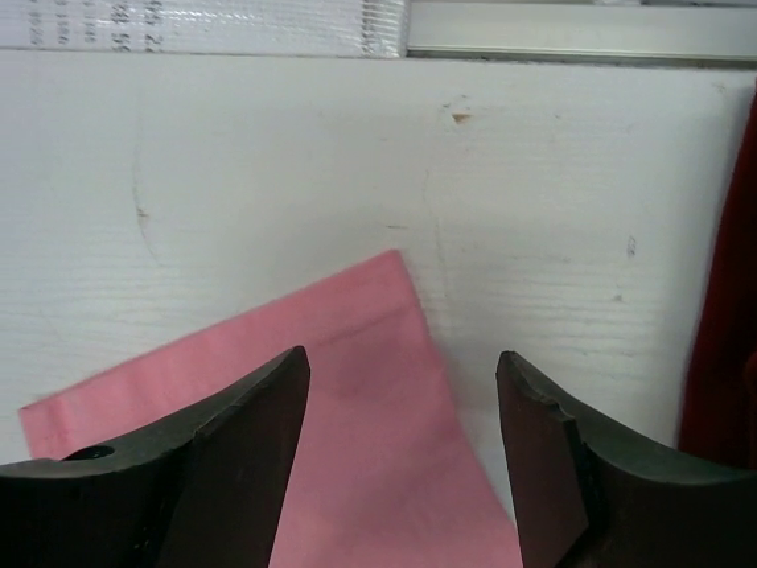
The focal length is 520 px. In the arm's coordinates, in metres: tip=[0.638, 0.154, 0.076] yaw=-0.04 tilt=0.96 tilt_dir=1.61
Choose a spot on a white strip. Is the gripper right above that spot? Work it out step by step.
White strip: pixel (756, 35)
Where the gripper would land: (421, 358)
Offset right in the picture ≈ 0.134 m
Offset up in the picture ≈ 0.131 m
Picture right, in the arm's axes = (cos(yaw), sin(yaw)) = (cos(-0.04), sin(-0.04)) = (0.999, -0.040)
Picture up, in the arm's axes = (-sin(yaw), cos(yaw)) = (0.040, 0.999)
Move = offset right * picture right + offset up * picture up = 0.134 * (0.999, -0.040) + 0.131 * (0.040, 0.999) = (0.139, 0.126) m
Goal = tip + move = (0.638, 0.154) + (0.139, 0.126) = (0.777, 0.280) m
Distance to move = sqrt(0.139^2 + 0.126^2) = 0.188 m
Lined up (within 0.02 m)? 0.188 >= 0.02, so no
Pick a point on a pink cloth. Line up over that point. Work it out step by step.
Pink cloth: pixel (394, 526)
Where the gripper would land: (421, 358)
Offset right in the picture ≈ -0.009 m
Offset up in the picture ≈ -0.065 m
Picture right, in the arm's axes = (cos(yaw), sin(yaw)) = (cos(-0.04), sin(-0.04)) = (0.999, -0.040)
Picture up, in the arm's axes = (-sin(yaw), cos(yaw)) = (0.040, 0.999)
Move = offset right * picture right + offset up * picture up = -0.009 * (0.999, -0.040) + (-0.065) * (0.040, 0.999) = (-0.012, -0.065) m
Goal = tip + move = (0.638, 0.154) + (-0.012, -0.065) = (0.626, 0.089) m
Distance to move = sqrt((-0.012)^2 + (-0.065)^2) = 0.066 m
Already lined up (within 0.02 m)? 0.066 >= 0.02, so no
